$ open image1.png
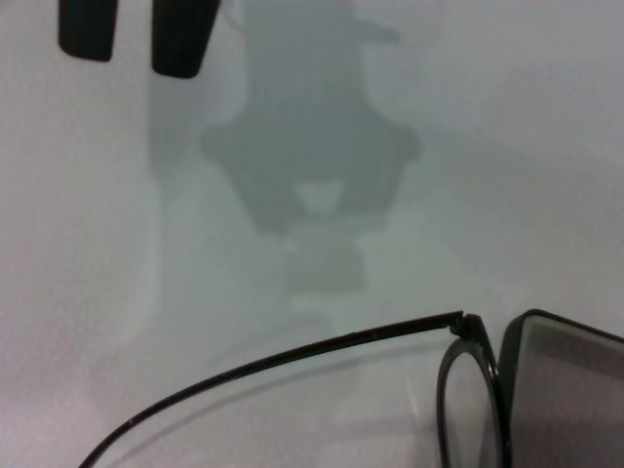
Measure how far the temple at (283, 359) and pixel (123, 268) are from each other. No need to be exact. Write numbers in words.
seventy-two millimetres

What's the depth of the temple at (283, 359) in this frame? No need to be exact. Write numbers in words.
two hundred twenty-six millimetres

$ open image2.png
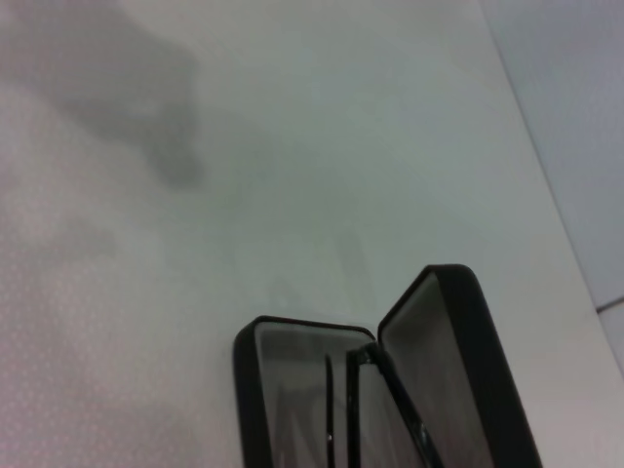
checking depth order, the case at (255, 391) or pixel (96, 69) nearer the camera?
the case at (255, 391)

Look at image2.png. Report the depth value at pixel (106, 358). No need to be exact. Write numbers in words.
two hundred millimetres

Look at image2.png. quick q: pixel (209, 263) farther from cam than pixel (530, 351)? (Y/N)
N

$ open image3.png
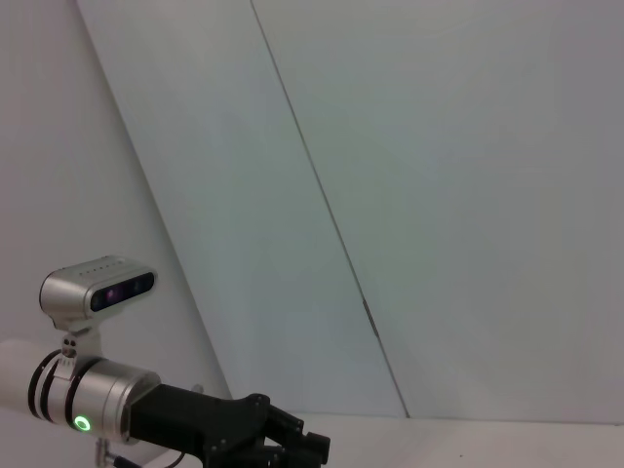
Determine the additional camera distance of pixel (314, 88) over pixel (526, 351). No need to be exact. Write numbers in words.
eighty-eight millimetres

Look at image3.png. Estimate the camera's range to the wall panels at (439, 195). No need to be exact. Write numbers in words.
five hundred sixty-three millimetres

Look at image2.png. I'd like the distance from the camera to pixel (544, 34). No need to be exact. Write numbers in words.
four hundred ninety millimetres

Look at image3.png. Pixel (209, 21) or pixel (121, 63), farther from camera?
pixel (121, 63)

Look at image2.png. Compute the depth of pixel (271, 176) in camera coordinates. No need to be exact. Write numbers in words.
two hundred ninety millimetres

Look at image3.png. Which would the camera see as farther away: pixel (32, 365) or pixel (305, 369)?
pixel (305, 369)

